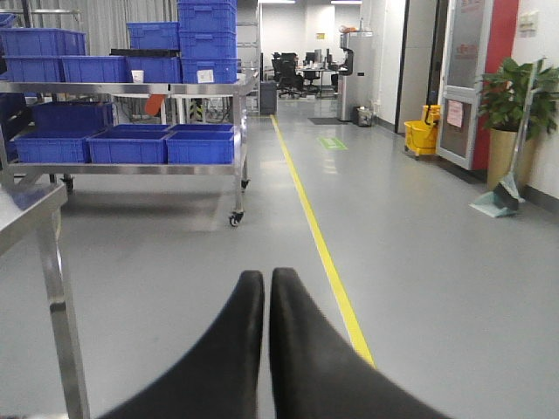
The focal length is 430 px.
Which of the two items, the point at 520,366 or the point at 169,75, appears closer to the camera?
the point at 520,366

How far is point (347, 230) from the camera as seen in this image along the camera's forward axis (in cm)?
269.1

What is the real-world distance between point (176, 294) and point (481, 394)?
118.6cm

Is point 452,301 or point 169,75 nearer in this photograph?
point 452,301

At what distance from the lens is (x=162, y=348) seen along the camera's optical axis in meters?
1.515

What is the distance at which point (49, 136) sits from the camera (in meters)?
2.518

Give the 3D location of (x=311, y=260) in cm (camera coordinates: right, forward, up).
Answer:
(20.8, 226.1, -36.8)

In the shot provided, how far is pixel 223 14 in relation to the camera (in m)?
2.167

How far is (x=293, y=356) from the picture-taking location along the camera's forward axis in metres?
0.075

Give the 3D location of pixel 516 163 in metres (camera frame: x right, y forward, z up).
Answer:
(1.741, 3.108, 0.191)

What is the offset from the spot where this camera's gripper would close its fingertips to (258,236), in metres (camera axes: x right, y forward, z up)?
(-0.077, 2.332, -0.230)

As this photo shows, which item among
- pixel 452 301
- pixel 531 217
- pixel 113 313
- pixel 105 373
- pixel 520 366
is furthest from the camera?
pixel 531 217

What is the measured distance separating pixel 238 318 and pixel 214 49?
2.273 m

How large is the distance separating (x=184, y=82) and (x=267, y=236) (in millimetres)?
954

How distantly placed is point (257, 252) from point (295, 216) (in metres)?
0.583

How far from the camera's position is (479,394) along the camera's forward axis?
141.0 centimetres

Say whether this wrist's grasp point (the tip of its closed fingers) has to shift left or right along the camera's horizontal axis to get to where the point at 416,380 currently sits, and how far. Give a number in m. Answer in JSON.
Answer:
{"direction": "right", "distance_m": 0.485}

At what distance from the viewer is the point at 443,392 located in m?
1.417

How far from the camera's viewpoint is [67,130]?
2.577 meters

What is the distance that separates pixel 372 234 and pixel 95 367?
5.693 feet

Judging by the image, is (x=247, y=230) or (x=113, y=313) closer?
(x=113, y=313)

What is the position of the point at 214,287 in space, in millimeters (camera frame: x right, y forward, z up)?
(-251, 1903, -428)

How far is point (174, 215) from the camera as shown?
9.004 feet

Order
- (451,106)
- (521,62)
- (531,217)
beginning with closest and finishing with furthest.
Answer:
1. (531,217)
2. (521,62)
3. (451,106)

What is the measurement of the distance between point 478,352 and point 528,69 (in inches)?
88.16

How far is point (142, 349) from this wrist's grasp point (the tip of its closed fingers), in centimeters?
154.8

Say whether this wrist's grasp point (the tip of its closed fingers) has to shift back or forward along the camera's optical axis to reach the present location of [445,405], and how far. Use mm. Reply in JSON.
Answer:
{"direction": "forward", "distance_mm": 1242}
